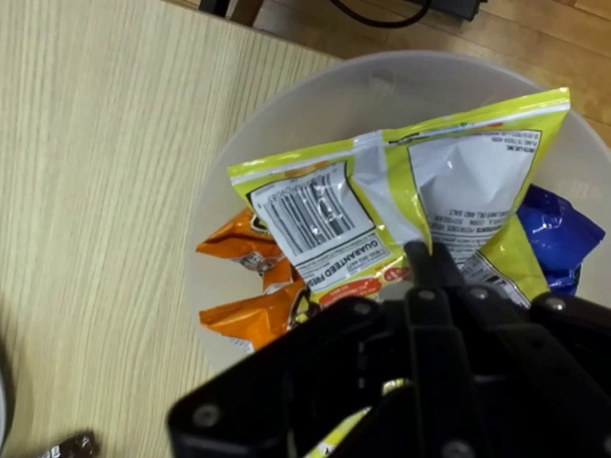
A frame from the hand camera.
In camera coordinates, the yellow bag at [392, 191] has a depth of 0.158 m.
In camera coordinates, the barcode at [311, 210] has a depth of 0.168 m.
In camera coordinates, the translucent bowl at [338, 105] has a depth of 0.245 m.
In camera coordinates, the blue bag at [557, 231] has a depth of 0.190 m.
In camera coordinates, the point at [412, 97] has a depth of 0.240 m.
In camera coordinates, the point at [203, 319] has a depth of 0.210 m.
